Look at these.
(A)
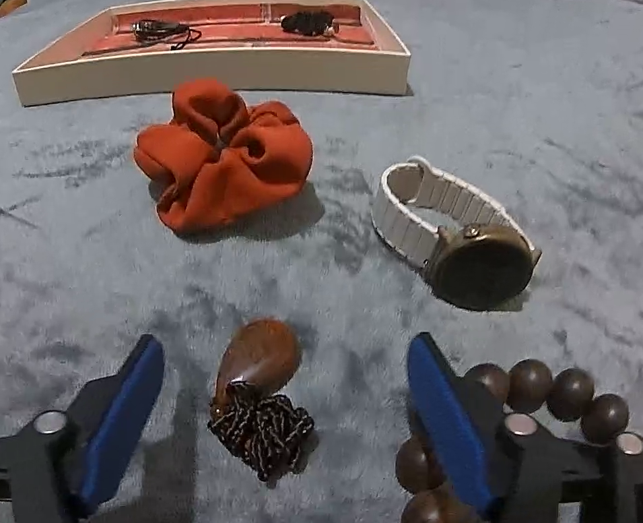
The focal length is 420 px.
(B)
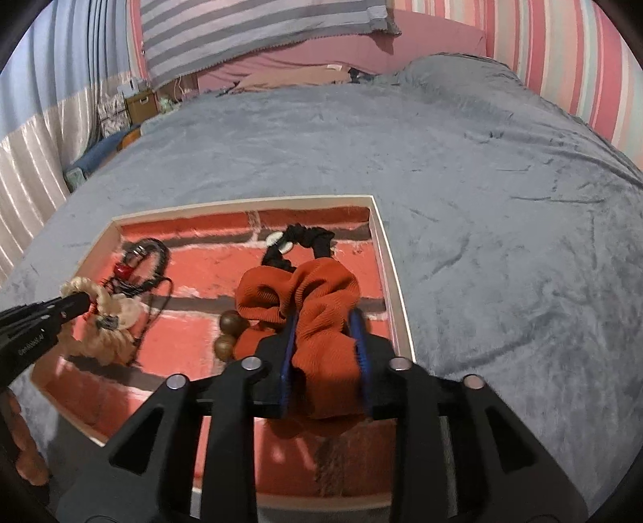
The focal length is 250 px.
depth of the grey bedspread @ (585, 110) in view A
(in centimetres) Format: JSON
{"estimate_cm": 30}
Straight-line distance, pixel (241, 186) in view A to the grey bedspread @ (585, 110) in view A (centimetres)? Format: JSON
{"estimate_cm": 32}
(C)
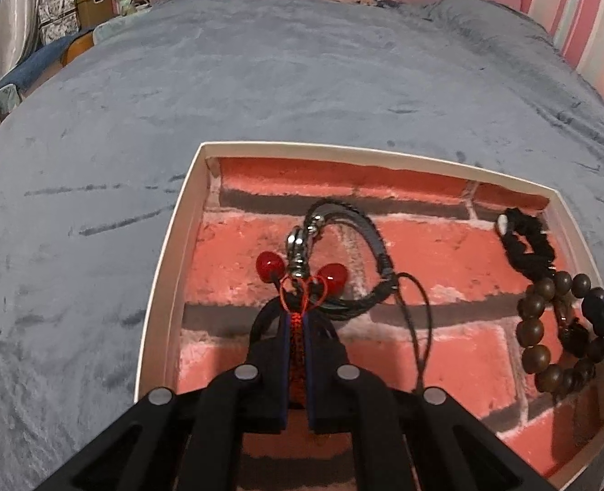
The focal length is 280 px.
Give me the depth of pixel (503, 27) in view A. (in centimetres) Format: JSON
{"estimate_cm": 50}
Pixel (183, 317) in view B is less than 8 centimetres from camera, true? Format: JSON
{"estimate": false}
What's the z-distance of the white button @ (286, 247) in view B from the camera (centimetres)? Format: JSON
{"estimate_cm": 23}
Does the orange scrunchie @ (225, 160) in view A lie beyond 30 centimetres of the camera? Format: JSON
{"estimate": false}
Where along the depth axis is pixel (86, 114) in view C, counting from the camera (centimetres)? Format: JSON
{"estimate_cm": 25}
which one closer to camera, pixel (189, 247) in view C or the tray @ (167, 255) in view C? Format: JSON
{"estimate": "tray @ (167, 255) in view C"}
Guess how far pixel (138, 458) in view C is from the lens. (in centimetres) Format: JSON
{"estimate_cm": 4}
